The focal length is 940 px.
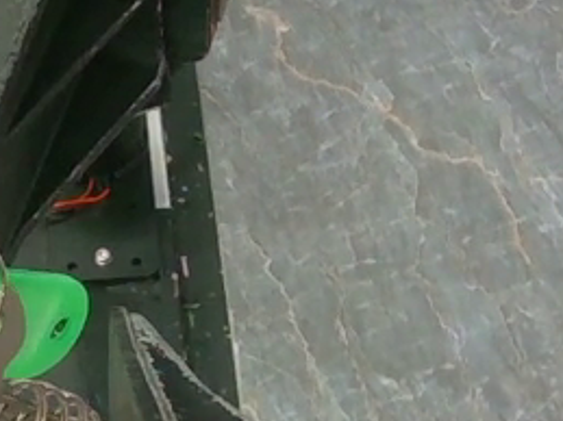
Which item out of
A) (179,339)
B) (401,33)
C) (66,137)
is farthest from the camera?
(401,33)

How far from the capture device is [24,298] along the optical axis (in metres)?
0.165

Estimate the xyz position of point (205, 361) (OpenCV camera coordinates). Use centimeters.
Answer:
(-4.7, 9.0, 56.4)

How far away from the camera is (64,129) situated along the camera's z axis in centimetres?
18.1

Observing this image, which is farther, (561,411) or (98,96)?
(561,411)

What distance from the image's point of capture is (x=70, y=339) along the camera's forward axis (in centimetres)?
18.2

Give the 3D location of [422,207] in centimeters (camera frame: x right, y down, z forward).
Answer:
(8.4, -0.2, 62.9)

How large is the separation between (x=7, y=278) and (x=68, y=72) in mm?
40

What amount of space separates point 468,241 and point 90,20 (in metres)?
0.474

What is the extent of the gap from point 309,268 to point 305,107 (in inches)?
4.77

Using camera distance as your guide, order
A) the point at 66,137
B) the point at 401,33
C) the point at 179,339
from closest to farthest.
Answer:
the point at 66,137 → the point at 179,339 → the point at 401,33

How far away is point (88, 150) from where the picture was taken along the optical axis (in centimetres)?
18.7

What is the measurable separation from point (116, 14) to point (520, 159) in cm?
51.0

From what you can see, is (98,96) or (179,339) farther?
(179,339)

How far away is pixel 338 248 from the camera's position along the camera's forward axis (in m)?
0.608

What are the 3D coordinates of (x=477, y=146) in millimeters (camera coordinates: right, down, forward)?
(121, -42, 656)

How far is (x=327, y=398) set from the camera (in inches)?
22.01

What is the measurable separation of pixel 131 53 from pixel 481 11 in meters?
0.561

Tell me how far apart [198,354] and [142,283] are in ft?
0.187

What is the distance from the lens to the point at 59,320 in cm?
17.7

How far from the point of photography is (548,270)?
616 millimetres

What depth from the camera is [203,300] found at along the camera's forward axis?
22.94 inches

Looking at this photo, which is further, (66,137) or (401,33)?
(401,33)
